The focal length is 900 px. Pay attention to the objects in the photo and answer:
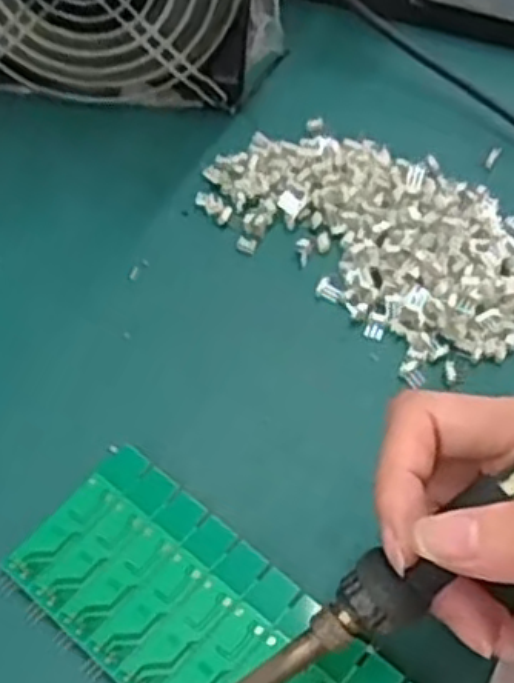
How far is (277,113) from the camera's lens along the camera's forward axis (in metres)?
0.487

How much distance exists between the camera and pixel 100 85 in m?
0.440

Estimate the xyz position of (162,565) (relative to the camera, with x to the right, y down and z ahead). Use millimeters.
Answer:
(-32, 77, 301)

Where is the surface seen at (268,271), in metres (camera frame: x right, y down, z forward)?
(0.004, -0.030, 0.396)

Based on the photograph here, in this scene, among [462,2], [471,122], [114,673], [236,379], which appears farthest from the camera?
[462,2]

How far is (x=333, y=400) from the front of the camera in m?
0.363

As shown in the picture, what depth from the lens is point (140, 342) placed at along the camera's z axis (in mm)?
374

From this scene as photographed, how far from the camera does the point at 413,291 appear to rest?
382 mm

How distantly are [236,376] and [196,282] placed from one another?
0.048m

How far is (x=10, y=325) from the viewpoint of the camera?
374 millimetres

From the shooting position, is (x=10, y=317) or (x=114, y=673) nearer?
(x=114, y=673)

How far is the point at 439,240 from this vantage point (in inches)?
15.56

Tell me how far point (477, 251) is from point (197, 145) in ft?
0.454

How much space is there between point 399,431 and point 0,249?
0.210 meters

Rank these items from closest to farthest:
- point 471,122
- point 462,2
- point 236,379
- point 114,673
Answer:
point 114,673, point 236,379, point 471,122, point 462,2

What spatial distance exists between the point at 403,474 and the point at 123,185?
0.732ft

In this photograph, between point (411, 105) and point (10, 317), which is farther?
point (411, 105)

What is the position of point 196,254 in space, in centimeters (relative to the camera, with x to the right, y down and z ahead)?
(-2.7, -3.8, 39.9)

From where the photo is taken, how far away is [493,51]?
0.492 metres

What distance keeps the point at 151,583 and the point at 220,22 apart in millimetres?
253

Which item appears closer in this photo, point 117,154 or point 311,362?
point 311,362

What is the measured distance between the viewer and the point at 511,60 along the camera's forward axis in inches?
19.40

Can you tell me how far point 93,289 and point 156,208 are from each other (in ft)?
0.172
